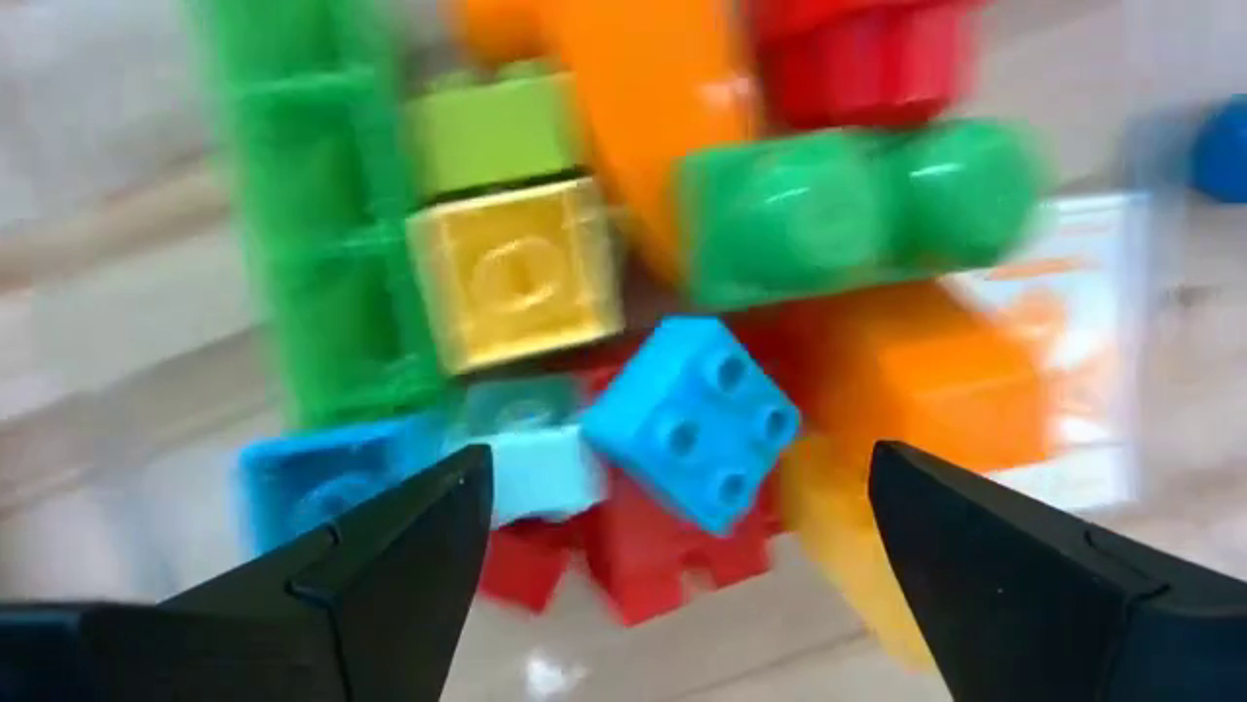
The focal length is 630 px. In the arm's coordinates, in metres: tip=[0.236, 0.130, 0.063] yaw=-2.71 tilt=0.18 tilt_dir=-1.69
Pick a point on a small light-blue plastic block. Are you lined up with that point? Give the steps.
Small light-blue plastic block: pixel (694, 422)
Spot straight below the gripper: (675, 443)
Error right in the picture ≈ 0.003 m
Error up in the picture ≈ 0.003 m
Picture right, in the arm's axes = (cos(yaw), sin(yaw)) = (cos(-2.71), sin(-2.71)) = (-0.908, -0.418)
Picture up, in the arm's axes = (-sin(yaw), cos(yaw)) = (0.418, -0.908)
Move = error right × picture right + error up × picture up = 0.003 × (-0.908, -0.418) + 0.003 × (0.418, -0.908) = (-0.001, -0.004) m
Target = tip + move = (0.236, 0.130) + (-0.001, -0.004) = (0.235, 0.126) m
Distance to move = √((-0.001)² + (-0.004)²) = 0.004 m
Lined up (within 0.02 m)? 0.004 < 0.02, so yes
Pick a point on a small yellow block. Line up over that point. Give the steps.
Small yellow block: pixel (513, 246)
Spot straight below the gripper: (675, 443)
Error right in the picture ≈ -0.031 m
Error up in the picture ≈ 0.037 m
Picture right, in the arm's axes = (cos(yaw), sin(yaw)) = (cos(-2.71), sin(-2.71)) = (-0.908, -0.418)
Picture up, in the arm's axes = (-sin(yaw), cos(yaw)) = (0.418, -0.908)
Move = error right × picture right + error up × picture up = -0.031 × (-0.908, -0.418) + 0.037 × (0.418, -0.908) = (0.044, -0.021) m
Target = tip + move = (0.236, 0.130) + (0.044, -0.021) = (0.280, 0.109) m
Distance to move = √(0.044² + (-0.021)²) = 0.049 m
Lined up to begin with (within 0.02 m)? 0.049 ≥ 0.02, so no
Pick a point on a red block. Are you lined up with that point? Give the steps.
Red block: pixel (864, 61)
Spot straight below the gripper: (675, 443)
Error right in the picture ≈ 0.036 m
Error up in the picture ≈ 0.071 m
Picture right, in the arm's axes = (cos(yaw), sin(yaw)) = (cos(-2.71), sin(-2.71)) = (-0.908, -0.418)
Picture up, in the arm's axes = (-sin(yaw), cos(yaw)) = (0.418, -0.908)
Move = error right × picture right + error up × picture up = 0.036 × (-0.908, -0.418) + 0.071 × (0.418, -0.908) = (-0.003, -0.080) m
Target = tip + move = (0.236, 0.130) + (-0.003, -0.080) = (0.233, 0.050) m
Distance to move = √((-0.003)² + (-0.080)²) = 0.080 m
Lined up (within 0.02 m)? 0.080 ≥ 0.02, so no
